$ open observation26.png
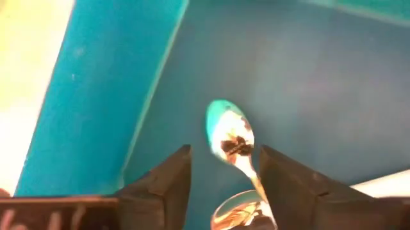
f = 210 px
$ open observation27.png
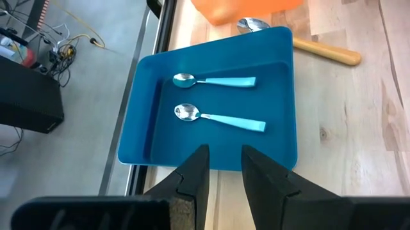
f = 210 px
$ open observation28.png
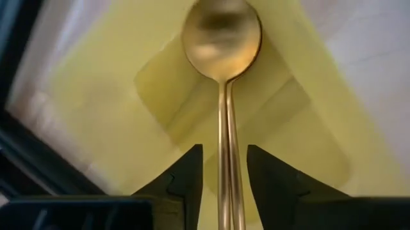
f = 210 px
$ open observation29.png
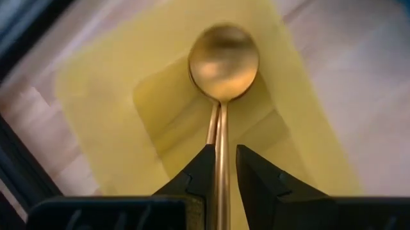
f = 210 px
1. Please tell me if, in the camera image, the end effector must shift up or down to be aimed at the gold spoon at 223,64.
Up.
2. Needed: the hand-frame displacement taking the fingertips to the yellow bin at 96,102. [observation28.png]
Left by 109mm, up by 5mm and forward by 80mm.
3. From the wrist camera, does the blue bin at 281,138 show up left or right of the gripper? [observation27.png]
Right.
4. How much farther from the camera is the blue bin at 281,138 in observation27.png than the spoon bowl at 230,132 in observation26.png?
168mm.
